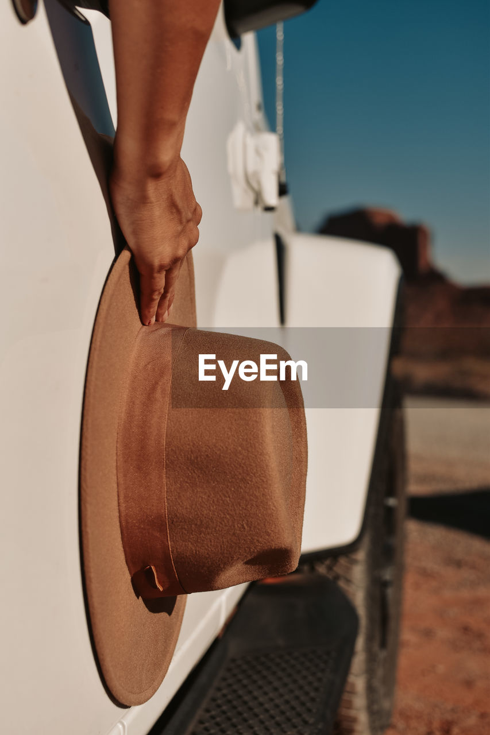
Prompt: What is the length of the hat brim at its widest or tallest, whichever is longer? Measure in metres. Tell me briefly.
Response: In the real world, the longest dimension of the hat brim is about 0.42 m.

